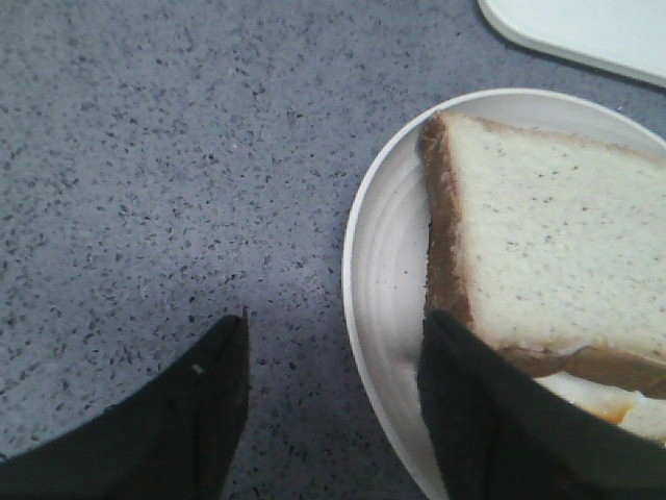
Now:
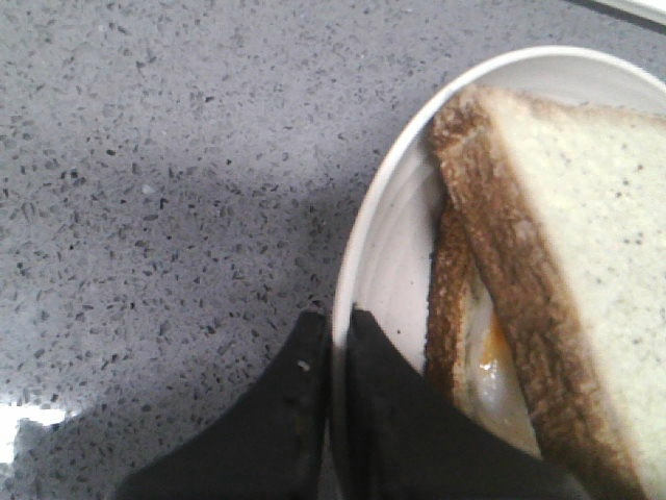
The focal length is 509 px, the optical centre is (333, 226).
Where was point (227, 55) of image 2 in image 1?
[311, 90]
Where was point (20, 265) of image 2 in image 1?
[176, 211]
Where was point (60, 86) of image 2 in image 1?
[205, 105]
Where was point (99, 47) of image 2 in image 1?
[229, 82]
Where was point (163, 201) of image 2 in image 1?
[268, 178]
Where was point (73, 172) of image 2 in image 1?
[211, 156]
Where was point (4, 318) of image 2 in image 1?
[164, 243]
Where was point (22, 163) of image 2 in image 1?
[179, 149]
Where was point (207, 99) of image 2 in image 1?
[298, 116]
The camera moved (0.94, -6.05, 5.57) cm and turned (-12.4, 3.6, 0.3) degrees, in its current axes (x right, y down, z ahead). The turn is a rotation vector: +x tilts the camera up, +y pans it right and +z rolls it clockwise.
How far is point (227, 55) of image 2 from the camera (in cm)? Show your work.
In image 1: (311, 90)
Lens distortion: small
Corrected for the turn = (311, 90) rotated by (12.4, -3.6, -0.3) degrees = (274, -38)
Shift in y = -38 - 55 = -93 px
Pixels from centre = -38 - 226 = -264 px
Depth = (focal length × move down - pixels from centre × move ahead) / shift = (509 × (-6.05) - (-264) × 5.57) / (-93) = (-3079.45 - (-1470.48)) / (-93) = -1608.97 / (-93) = 17.3 cm
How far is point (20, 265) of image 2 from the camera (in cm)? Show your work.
In image 1: (176, 211)
Lens distortion: small
Corrected for the turn = (176, 211) rotated by (12.4, -3.6, -0.3) degrees = (134, 98)
Shift in y = 98 - 265 = -167 px
Pixels from centre = 98 - 226 = -128 px
Depth = (focal length × move down - pixels from centre × move ahead) / shift = (509 × (-6.05) - (-128) × 5.57) / (-167) = (-3079.45 - (-712.96)) / (-167) = -2366.49 / (-167) = 14.2 cm
